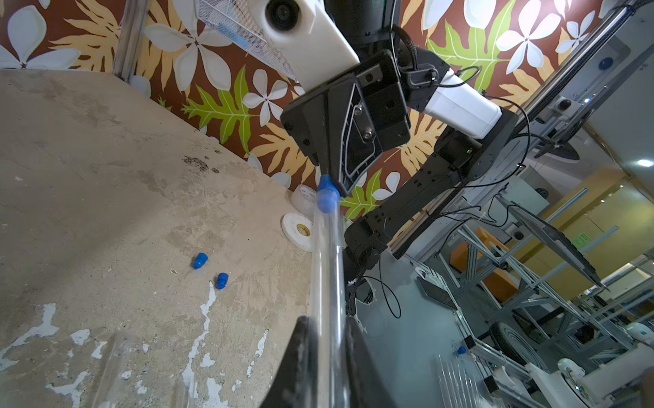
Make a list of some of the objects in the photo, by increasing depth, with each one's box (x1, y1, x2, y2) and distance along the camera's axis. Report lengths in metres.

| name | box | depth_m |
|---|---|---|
| blue cap | [316, 174, 341, 214] | 0.134 |
| blue cap | [216, 273, 229, 290] | 0.358 |
| white tape roll | [282, 213, 313, 252] | 0.609 |
| white tape roll | [291, 185, 316, 217] | 0.677 |

